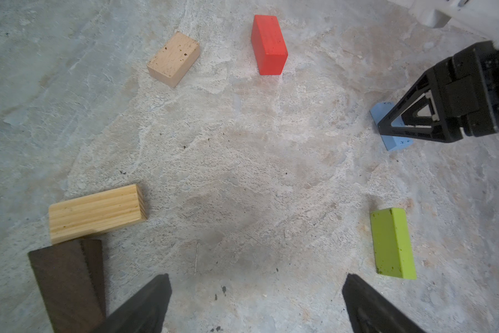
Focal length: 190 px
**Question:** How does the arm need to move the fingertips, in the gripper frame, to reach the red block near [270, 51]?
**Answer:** 0.7 inches to the right, 4.4 inches up and 7.6 inches forward in the gripper frame.

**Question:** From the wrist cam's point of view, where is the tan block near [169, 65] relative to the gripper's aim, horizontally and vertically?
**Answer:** 3.6 inches to the left and 3.9 inches up to line up with the tan block near [169, 65].

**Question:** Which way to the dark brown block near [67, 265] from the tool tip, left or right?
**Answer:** For the dark brown block near [67, 265], it's left.

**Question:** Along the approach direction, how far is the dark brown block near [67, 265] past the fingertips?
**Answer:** It's 1.2 inches.

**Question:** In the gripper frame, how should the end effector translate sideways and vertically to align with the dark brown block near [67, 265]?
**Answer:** In the gripper's frame, pointing the fingers straight at the dark brown block near [67, 265] calls for a shift of 5.1 inches to the left and 0.8 inches down.

